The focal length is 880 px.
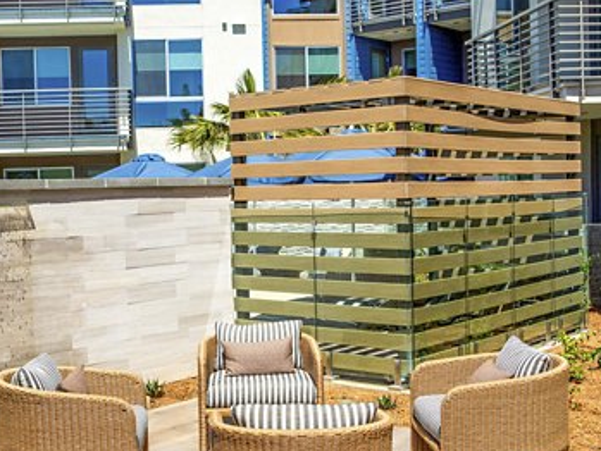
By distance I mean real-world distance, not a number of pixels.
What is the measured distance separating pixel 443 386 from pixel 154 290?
376 cm

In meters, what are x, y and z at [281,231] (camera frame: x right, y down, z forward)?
(-0.20, 0.06, 9.24)

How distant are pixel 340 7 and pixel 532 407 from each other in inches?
788

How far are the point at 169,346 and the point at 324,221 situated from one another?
2.17 metres

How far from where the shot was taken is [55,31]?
862 inches

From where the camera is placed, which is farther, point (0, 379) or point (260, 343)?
point (260, 343)

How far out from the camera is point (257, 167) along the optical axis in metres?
9.37

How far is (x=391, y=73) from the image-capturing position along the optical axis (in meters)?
22.8

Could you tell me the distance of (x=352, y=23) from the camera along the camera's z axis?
2447 centimetres

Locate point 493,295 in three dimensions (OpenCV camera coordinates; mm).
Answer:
(2028, 738, 9477)

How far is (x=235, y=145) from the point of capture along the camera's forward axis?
947 centimetres

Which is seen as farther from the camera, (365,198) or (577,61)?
(577,61)

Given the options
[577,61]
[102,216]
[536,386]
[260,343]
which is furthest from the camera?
[577,61]

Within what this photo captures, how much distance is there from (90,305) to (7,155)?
14.4 meters

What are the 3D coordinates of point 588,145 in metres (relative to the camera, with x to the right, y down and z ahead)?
(5.30, -1.48, 16.77)

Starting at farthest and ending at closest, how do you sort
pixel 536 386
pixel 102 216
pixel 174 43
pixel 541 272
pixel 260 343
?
pixel 174 43, pixel 541 272, pixel 102 216, pixel 260 343, pixel 536 386

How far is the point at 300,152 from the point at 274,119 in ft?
1.60

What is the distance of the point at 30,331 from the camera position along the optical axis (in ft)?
25.8

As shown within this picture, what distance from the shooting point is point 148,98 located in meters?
21.6

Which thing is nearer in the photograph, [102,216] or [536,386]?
[536,386]

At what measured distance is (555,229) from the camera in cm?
1093

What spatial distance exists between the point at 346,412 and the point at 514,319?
554cm

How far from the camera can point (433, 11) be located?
2376cm
